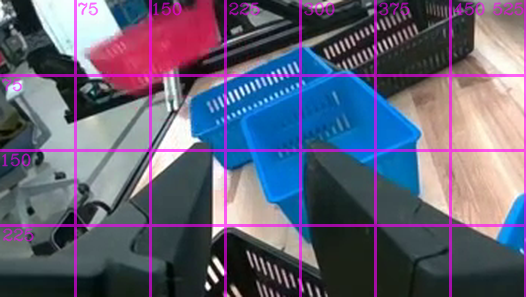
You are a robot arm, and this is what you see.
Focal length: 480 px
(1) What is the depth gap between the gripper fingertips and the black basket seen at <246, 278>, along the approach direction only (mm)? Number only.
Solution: 166
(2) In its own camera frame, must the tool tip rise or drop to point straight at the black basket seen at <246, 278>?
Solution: down
